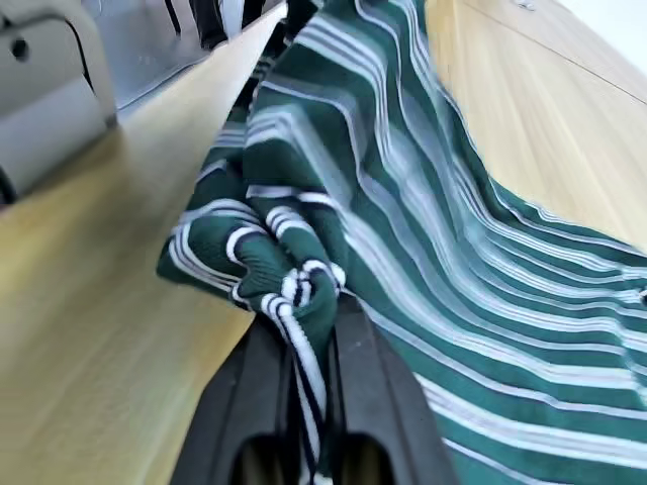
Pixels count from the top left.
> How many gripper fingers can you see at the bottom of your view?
Two fingers
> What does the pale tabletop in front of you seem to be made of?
Wood, or a wood-look laminate
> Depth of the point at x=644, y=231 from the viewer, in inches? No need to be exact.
11
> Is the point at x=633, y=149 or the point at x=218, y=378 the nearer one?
point at x=218, y=378
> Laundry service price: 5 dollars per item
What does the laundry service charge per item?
5 dollars
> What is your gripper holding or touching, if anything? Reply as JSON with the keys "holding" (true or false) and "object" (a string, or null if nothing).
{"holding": true, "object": "green striped cloth"}
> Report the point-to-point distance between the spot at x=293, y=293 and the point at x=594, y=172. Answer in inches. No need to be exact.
16
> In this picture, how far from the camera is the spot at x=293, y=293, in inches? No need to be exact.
3
